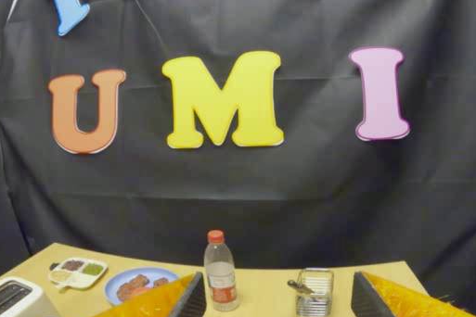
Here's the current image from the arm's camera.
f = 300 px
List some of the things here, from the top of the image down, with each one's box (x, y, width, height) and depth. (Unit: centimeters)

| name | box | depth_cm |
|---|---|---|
| pink letter | [349, 47, 61, 94] | 85.6 |
| yellow letter | [162, 51, 122, 97] | 87.0 |
| orange letter | [48, 70, 78, 84] | 84.8 |
| plastic bottle | [204, 230, 34, 81] | 54.5 |
| white plastic tray | [47, 257, 61, 33] | 57.9 |

